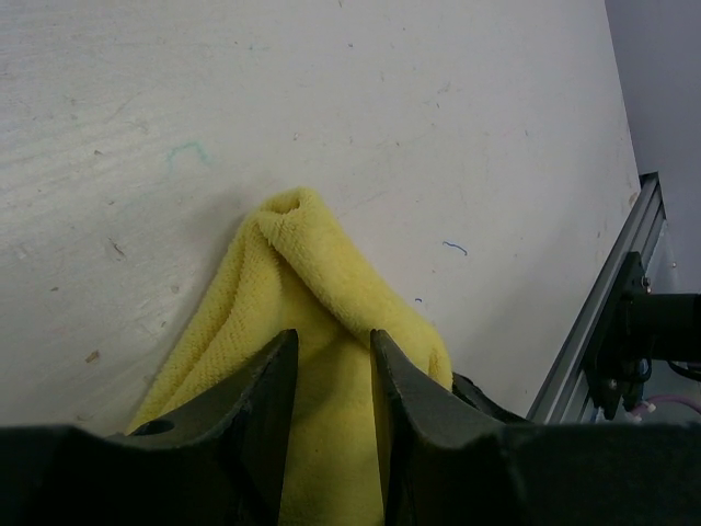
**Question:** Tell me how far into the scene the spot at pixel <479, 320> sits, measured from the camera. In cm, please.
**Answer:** The spot at pixel <479, 320> sits about 24.9 centimeters away.

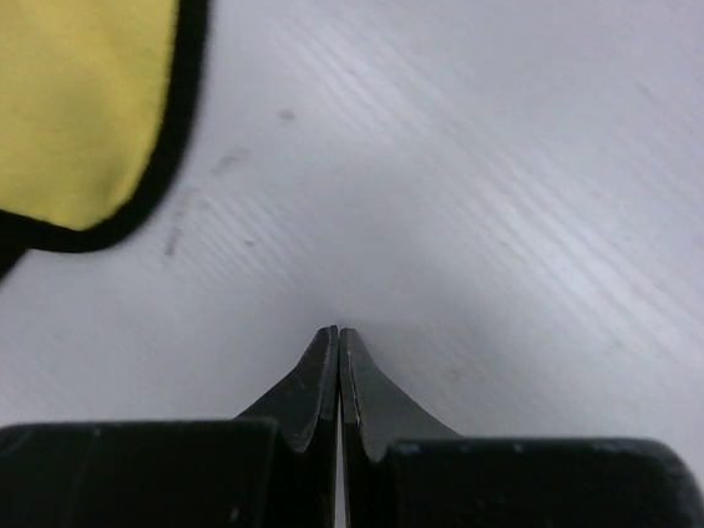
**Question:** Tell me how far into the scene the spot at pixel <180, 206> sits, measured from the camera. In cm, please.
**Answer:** The spot at pixel <180, 206> sits about 15.1 centimeters away.

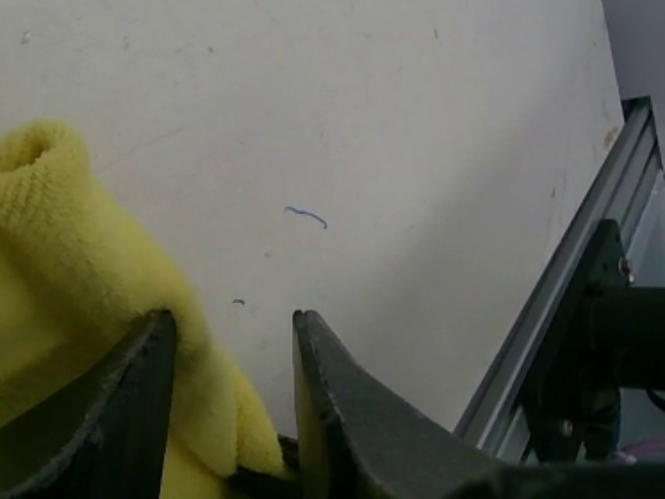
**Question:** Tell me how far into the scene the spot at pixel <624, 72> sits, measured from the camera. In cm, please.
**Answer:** The spot at pixel <624, 72> sits about 64.9 centimeters away.

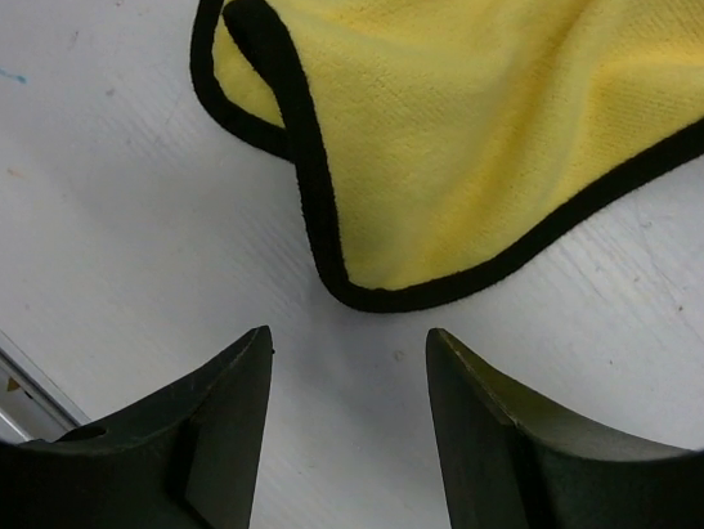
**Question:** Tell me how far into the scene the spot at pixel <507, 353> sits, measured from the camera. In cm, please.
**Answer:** The spot at pixel <507, 353> sits about 18.5 centimeters away.

